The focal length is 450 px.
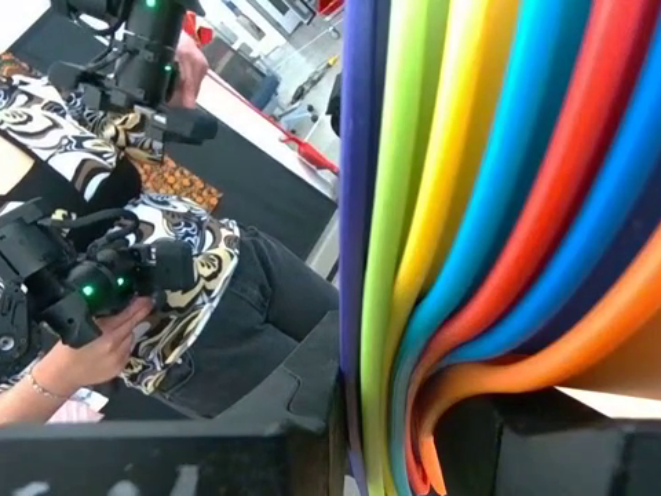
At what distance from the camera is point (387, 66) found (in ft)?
0.19

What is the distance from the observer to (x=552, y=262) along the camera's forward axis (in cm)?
6.1

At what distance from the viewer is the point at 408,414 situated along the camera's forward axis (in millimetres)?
80

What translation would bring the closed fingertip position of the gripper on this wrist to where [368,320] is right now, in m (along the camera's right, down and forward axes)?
(-0.008, -0.007, -0.036)

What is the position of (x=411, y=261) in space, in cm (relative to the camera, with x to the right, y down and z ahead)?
(1.2, 0.2, 6.9)

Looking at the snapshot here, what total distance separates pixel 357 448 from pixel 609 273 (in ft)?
0.17

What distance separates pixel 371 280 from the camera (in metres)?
0.07

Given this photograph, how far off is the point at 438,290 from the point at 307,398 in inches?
1.01

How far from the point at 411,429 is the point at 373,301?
0.097ft

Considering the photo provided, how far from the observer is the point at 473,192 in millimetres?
62

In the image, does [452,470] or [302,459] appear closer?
[302,459]

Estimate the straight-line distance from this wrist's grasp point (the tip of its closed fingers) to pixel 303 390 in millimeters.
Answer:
47

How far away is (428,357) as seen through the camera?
74 millimetres

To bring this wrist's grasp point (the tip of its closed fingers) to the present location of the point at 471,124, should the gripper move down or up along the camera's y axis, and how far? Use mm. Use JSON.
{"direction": "up", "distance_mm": 35}

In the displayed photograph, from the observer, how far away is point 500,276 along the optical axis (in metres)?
0.06

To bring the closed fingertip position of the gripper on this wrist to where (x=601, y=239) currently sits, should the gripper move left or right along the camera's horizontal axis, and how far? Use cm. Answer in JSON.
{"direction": "right", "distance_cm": 2.1}

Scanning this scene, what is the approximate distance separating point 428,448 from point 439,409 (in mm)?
11

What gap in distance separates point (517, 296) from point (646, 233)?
0.02m

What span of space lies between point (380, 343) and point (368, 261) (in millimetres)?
14

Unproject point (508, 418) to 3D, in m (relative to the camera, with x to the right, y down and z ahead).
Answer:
(0.024, 0.023, 0.060)

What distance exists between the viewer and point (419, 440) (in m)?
0.09

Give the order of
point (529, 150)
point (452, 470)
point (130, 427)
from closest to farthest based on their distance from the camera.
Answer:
point (130, 427) < point (529, 150) < point (452, 470)

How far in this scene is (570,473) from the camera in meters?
0.05

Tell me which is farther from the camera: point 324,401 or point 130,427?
point 324,401

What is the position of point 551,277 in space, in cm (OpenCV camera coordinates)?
(3.1, 0.4, 6.1)

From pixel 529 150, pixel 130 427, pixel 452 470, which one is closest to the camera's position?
pixel 130 427
